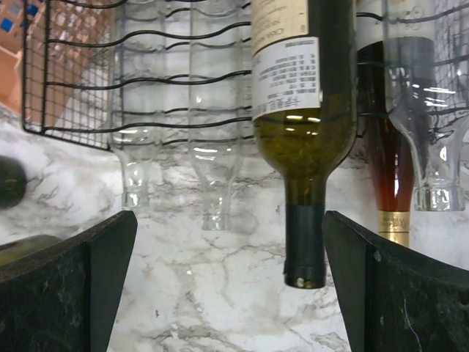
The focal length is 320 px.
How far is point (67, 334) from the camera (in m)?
0.090
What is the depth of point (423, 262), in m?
0.086
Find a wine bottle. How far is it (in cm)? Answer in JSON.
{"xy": [303, 29], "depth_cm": 19.8}
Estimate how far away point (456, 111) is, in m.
0.213
